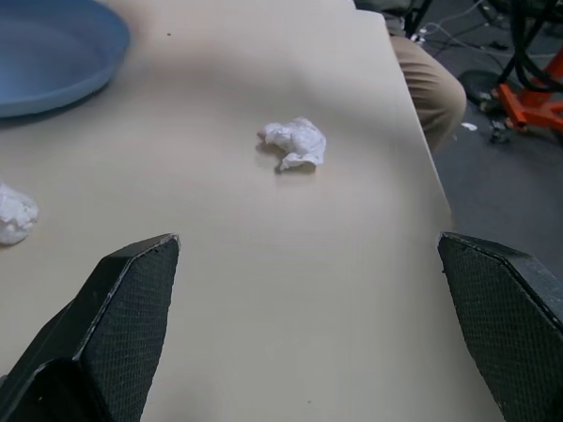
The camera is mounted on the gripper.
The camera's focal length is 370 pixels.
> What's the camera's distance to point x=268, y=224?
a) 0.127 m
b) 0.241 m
b
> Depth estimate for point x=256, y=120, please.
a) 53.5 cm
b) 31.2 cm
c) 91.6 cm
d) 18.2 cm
b
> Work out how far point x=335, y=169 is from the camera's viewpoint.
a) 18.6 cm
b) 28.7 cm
b
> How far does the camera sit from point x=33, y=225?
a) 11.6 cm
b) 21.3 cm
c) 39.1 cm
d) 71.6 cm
b
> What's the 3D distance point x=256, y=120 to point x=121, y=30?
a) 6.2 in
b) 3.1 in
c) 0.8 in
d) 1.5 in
a
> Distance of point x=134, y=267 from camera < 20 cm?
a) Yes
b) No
a
